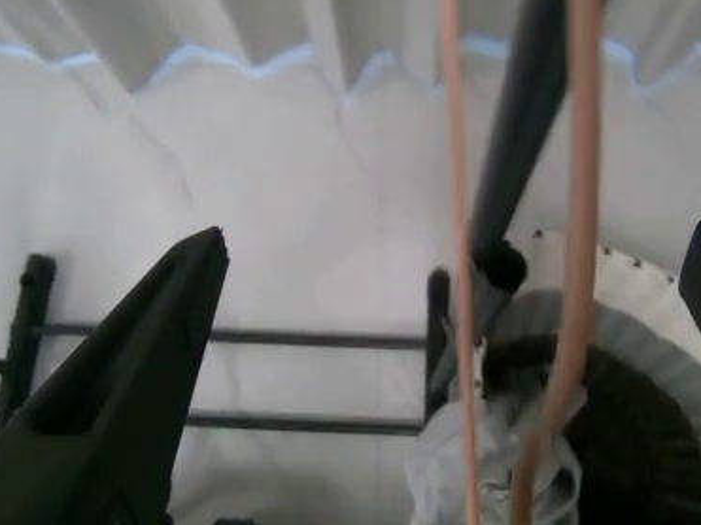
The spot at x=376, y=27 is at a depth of 1102 mm.
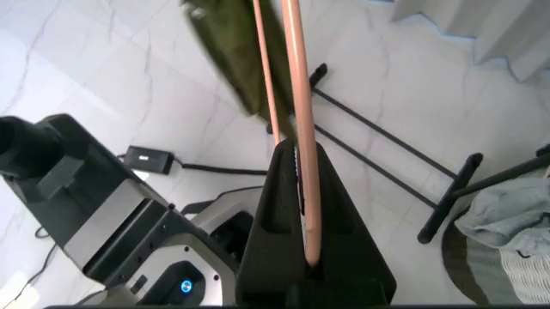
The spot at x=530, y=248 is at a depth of 521 mm.
